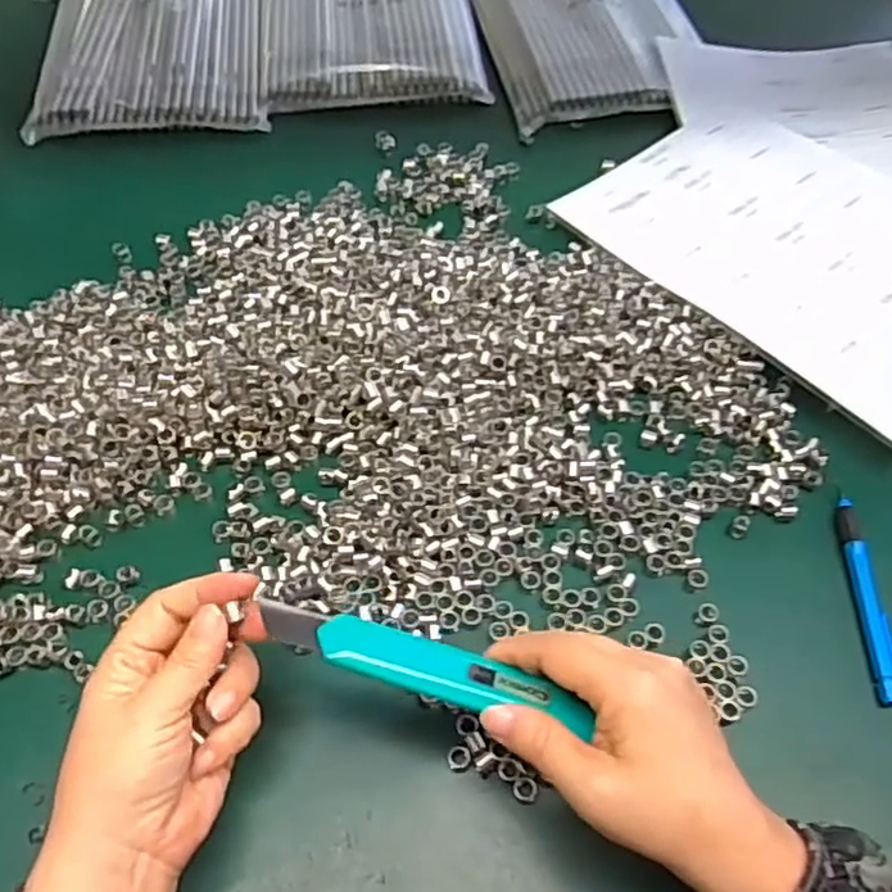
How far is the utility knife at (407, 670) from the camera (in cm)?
31.9
